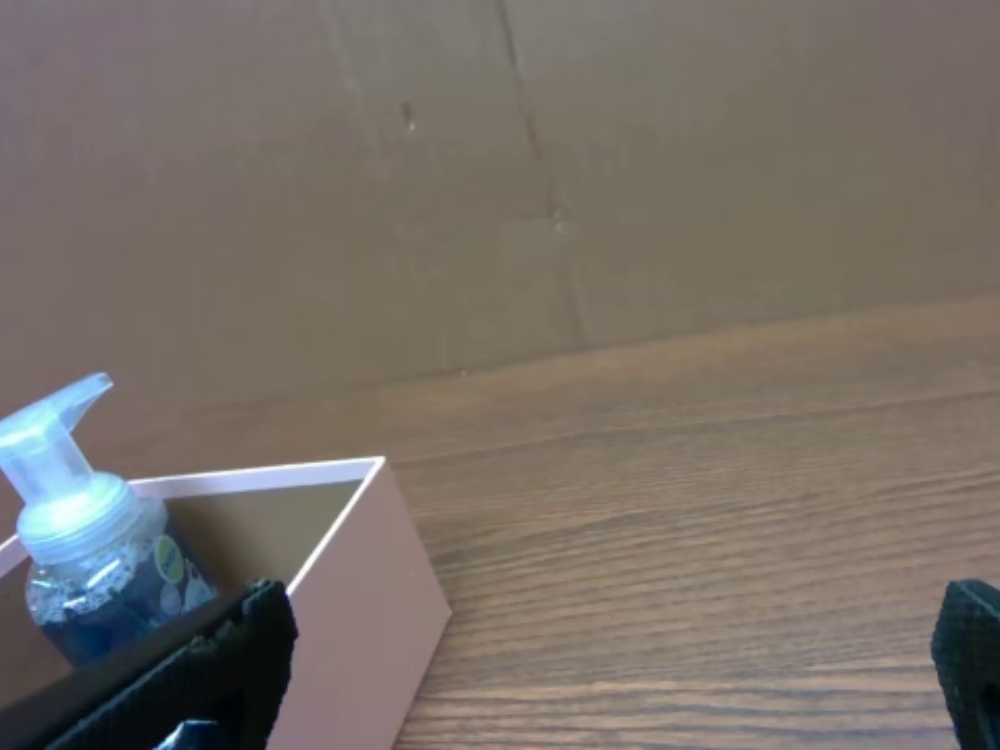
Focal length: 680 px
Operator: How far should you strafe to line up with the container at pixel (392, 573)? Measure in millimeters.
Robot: It's 100 millimeters left.
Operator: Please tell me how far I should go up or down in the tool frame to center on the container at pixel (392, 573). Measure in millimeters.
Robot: Go 145 millimeters down.
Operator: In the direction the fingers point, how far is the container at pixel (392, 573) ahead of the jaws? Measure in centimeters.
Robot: Approximately 17.4 centimeters.
